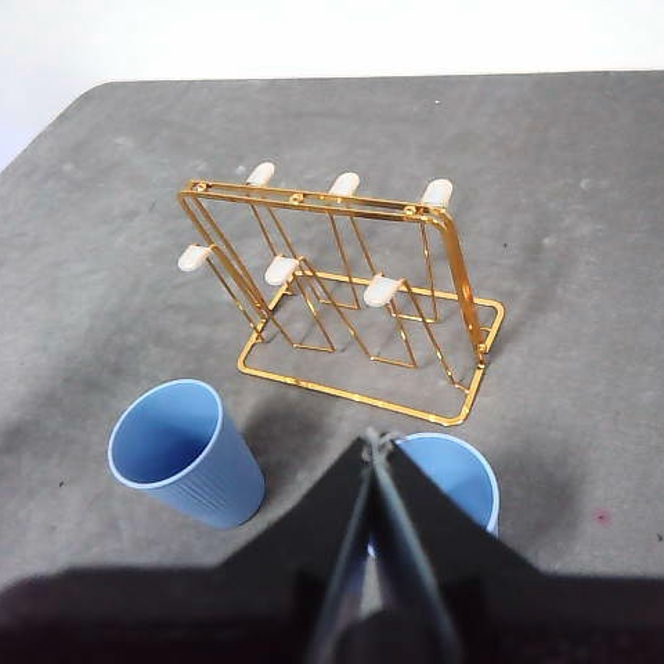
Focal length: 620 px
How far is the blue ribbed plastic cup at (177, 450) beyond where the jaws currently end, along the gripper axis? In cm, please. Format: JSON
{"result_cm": 31.8}
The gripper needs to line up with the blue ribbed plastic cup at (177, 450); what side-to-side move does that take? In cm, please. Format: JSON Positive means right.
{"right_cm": -15.9}
